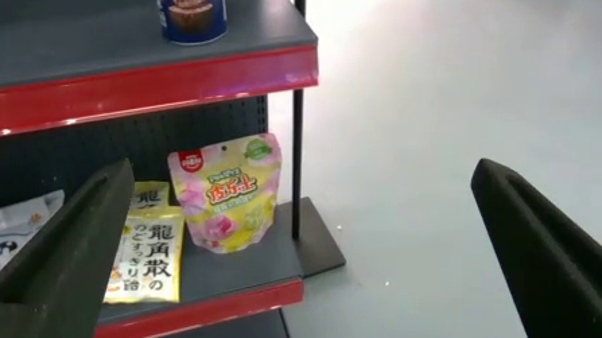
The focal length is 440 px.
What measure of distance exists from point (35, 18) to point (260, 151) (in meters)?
0.345

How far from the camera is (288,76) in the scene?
45.5cm

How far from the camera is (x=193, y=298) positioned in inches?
27.87

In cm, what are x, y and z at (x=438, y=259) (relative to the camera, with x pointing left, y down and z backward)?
(-46.0, 30.7, -153.3)

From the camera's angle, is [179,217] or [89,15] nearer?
[89,15]

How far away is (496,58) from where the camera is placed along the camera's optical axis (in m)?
2.551

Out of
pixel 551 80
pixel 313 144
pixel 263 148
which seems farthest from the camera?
pixel 551 80

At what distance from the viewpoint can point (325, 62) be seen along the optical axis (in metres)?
2.417

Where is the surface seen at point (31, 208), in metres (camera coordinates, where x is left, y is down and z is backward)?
(0.482, 0.070, -0.759)

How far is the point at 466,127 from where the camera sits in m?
2.100

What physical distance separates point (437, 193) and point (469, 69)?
990 mm

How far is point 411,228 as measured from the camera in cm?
162.3

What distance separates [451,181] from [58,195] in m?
1.462

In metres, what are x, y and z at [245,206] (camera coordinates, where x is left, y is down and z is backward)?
(0.093, 0.064, -0.738)

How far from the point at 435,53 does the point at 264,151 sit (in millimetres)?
2103

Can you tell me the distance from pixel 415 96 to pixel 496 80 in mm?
482

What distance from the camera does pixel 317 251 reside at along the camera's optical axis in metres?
1.443

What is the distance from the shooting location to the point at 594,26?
9.489 ft

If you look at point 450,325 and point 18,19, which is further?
point 450,325

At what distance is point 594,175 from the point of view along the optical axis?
191.9 centimetres

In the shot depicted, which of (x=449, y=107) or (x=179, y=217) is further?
(x=449, y=107)

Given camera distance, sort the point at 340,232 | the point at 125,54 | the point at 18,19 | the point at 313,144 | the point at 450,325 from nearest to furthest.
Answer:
the point at 125,54 → the point at 18,19 → the point at 450,325 → the point at 340,232 → the point at 313,144

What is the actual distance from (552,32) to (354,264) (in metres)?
2.159
